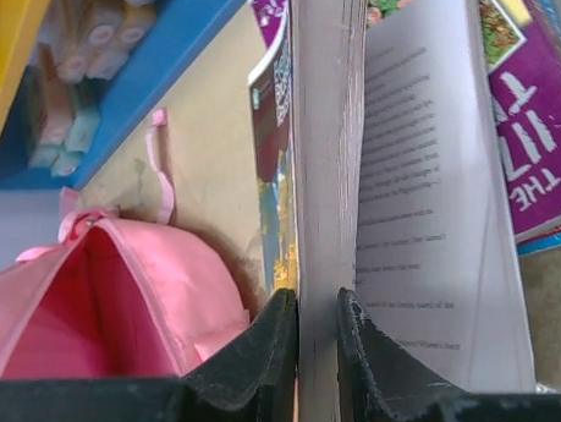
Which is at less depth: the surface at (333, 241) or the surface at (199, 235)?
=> The surface at (333, 241).
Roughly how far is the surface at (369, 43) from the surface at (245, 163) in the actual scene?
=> About 8.4in.
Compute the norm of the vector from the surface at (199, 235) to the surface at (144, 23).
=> About 8.5in.
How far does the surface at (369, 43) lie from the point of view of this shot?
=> About 8.1in.
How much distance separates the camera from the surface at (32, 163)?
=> About 27.8in.
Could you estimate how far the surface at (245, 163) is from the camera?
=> About 16.0in.
